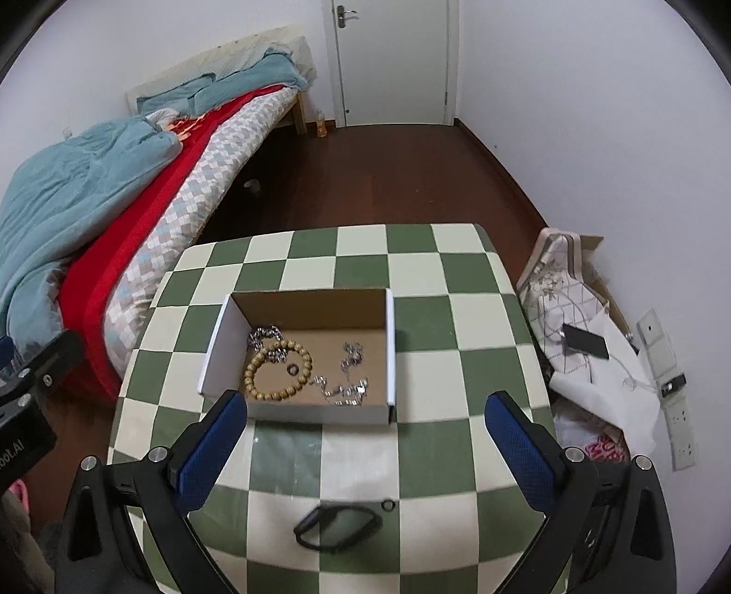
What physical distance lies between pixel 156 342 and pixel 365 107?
7.082 ft

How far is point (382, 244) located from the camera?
429 millimetres

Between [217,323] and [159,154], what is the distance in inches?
29.11

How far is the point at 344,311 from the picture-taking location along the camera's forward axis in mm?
313

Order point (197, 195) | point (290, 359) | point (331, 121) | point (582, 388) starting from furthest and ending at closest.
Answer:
point (331, 121)
point (197, 195)
point (582, 388)
point (290, 359)

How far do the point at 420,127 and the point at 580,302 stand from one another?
1.857 metres

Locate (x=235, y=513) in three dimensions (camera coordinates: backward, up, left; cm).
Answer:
(-20.7, -21.8, 13.3)

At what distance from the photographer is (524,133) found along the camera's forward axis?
1.047m

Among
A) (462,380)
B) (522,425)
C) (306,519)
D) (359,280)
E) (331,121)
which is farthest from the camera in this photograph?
(331,121)

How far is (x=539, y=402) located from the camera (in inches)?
10.41

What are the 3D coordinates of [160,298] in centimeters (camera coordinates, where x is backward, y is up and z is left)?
(-39.4, 0.2, 34.4)

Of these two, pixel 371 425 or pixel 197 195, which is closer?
pixel 371 425

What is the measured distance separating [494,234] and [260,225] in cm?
102.5

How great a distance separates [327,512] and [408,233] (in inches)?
15.52

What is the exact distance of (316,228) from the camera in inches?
46.14

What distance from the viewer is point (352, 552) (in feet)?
0.612

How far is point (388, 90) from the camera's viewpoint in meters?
1.736

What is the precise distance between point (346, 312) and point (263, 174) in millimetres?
1563

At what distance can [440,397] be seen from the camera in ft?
0.923

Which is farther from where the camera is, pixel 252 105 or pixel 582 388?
pixel 252 105

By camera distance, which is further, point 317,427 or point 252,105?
point 252,105

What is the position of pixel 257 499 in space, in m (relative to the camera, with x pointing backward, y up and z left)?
(-0.219, -0.200, 0.108)

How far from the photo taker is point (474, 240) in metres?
0.428
